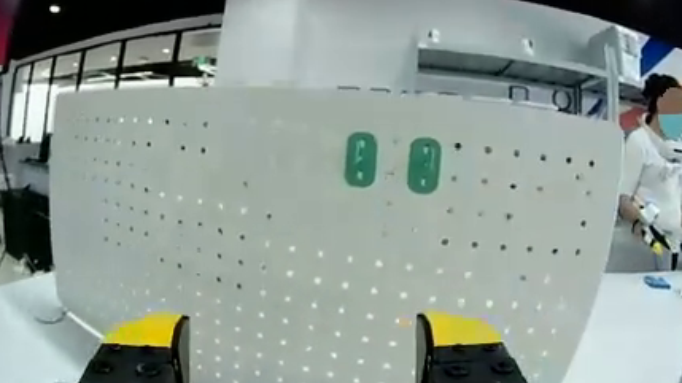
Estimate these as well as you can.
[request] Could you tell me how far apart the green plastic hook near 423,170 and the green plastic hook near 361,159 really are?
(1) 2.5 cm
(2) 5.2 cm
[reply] 2
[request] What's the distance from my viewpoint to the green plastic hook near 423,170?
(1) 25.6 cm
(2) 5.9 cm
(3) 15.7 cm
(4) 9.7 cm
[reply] 1
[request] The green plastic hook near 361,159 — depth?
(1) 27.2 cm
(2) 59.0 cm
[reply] 1
